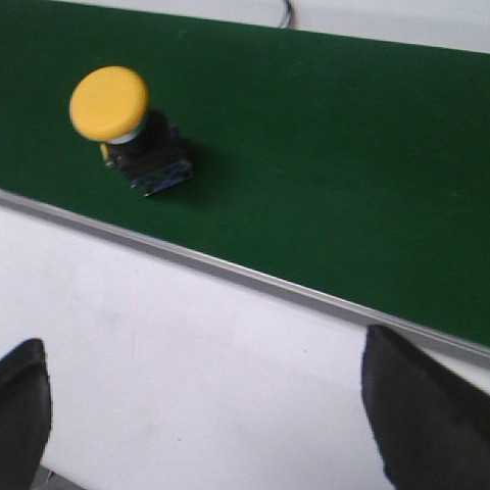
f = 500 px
How far ahead of the fingertips, in the direction they point, is the yellow button?

0.124 m.

Distance and direction, both horizontal and vertical, from the gripper's aim to the yellow button?

Left: 0.041 m and up: 0.048 m.

